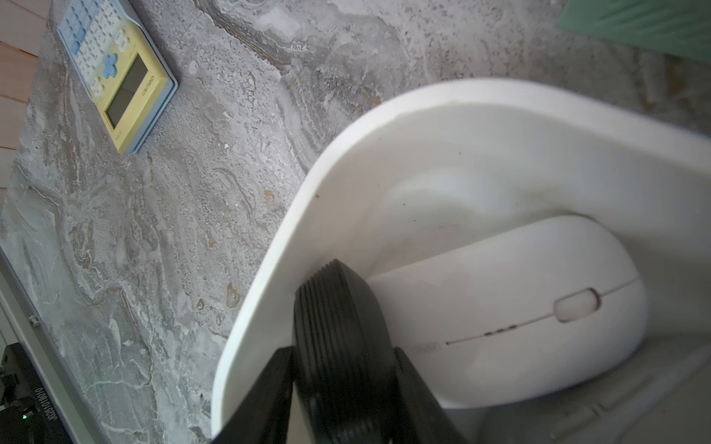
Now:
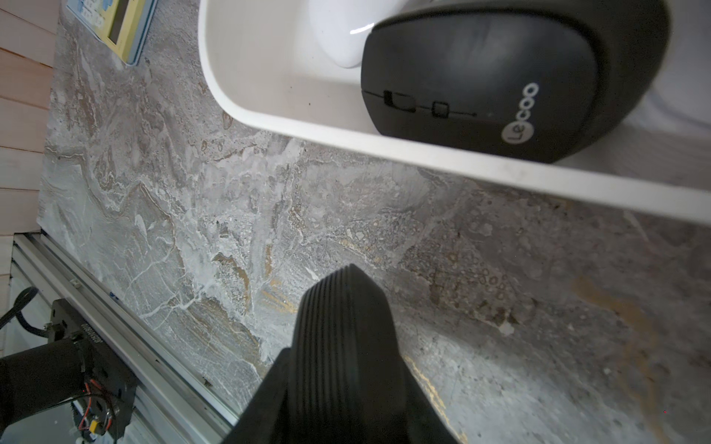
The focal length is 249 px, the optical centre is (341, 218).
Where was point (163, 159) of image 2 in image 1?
[151, 282]
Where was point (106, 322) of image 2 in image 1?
[63, 402]
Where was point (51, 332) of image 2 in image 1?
out of view
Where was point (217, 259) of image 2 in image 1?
[194, 431]
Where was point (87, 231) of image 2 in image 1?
[54, 294]
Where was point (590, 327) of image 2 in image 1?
out of view
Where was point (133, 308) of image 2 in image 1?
[95, 409]
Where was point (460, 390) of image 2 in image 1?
out of view
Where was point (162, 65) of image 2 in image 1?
[167, 177]
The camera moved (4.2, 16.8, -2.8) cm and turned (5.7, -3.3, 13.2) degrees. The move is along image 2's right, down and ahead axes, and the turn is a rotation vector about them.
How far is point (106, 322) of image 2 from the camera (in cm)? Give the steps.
In image 1: (63, 402)
Lens distortion: small, but non-square pixels can throw off triangulation
Depth ≈ 30.0 cm
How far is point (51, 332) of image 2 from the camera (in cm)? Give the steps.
In image 1: out of view, so can't triangulate
Depth ≈ 32.7 cm
